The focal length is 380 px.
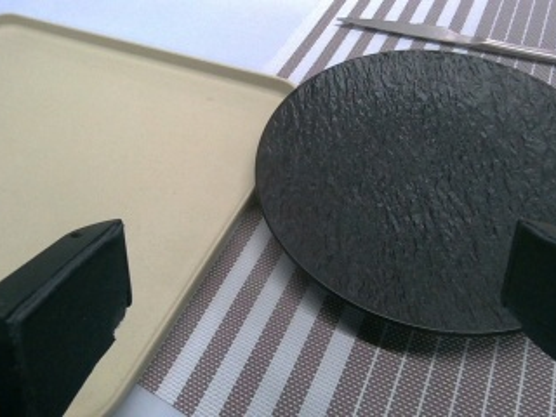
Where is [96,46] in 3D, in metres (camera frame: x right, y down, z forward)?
(-0.175, -0.157, 0.363)

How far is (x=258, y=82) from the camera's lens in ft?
1.00

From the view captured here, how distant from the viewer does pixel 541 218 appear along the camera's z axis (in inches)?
8.30

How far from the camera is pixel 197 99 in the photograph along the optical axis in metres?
0.31

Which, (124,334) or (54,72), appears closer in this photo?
(124,334)

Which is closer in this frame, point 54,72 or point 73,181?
point 73,181

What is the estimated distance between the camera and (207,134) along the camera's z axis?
0.946 feet

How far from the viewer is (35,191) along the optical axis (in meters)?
0.27

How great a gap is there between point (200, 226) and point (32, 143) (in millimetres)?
170

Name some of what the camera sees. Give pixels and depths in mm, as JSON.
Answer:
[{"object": "dark round plate", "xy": [440, 183], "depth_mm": 231}, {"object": "striped placemat", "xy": [294, 348], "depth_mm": 196}]

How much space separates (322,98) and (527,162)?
13.7 centimetres

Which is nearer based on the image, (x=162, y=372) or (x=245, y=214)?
(x=162, y=372)

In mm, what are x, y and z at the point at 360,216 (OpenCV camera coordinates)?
(48, 5, 221)

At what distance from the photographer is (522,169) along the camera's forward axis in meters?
0.23

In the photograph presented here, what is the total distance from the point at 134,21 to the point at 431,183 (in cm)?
33.8

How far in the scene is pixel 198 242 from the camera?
0.24m

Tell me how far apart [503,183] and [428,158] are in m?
0.04

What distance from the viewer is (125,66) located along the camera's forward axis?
34.5 cm
